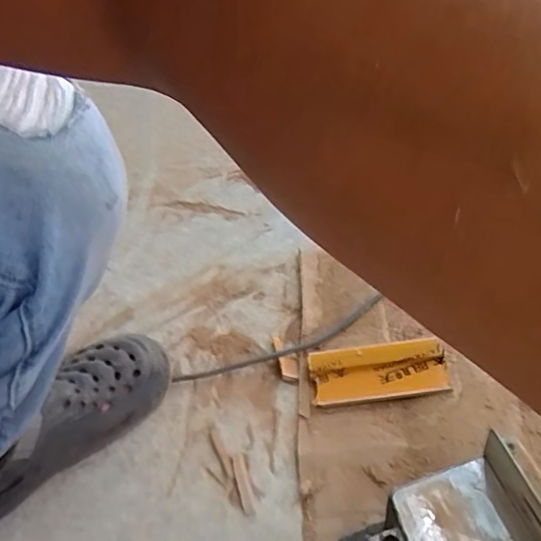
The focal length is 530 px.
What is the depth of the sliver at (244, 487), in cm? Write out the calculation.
Endpoints: (236, 452), (251, 515)
Real size ≈ 7.0 cm
Size in the image = √((251 - 236)² + (515 - 452)²) = 65 px
Depth = focal length × real size / size in the image = 530 × 7.0 / 65 = 57.1 cm
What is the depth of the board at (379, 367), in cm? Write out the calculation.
Endpoints: (311, 380), (446, 363)
Real size ≈ 16.7 cm
Size in the image = √((446 - 311)² + (380 - 363)²) = 136 px
Depth = focal length × real size / size in the image = 530 × 16.7 / 136 = 65.1 cm
